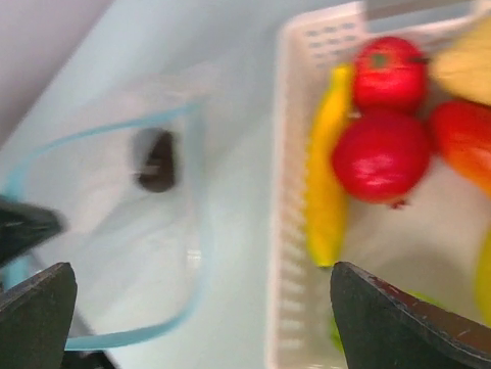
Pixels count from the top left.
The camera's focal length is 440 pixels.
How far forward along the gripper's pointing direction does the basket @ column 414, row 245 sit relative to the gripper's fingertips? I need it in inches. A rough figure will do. 5 in
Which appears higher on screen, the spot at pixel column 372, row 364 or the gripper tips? The gripper tips
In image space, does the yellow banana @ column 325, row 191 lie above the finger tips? Yes
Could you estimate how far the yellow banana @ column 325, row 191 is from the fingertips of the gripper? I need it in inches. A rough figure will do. 9 in
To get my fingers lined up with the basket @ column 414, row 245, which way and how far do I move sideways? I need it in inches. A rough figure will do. Right by 7 in
